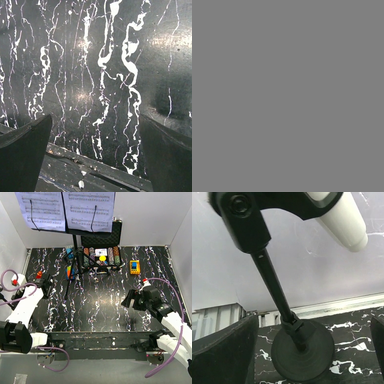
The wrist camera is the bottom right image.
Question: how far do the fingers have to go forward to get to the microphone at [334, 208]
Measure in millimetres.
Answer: 46 millimetres

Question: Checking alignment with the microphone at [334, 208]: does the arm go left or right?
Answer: right

